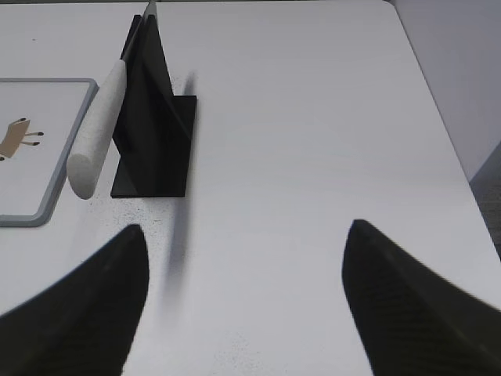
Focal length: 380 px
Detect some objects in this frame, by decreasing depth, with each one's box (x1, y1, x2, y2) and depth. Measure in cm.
- white tray: [0, 79, 97, 226], 46.5 cm
- black stand: [111, 15, 196, 198], 38.6 cm
- white cylinder: [67, 60, 127, 199], 25.4 cm

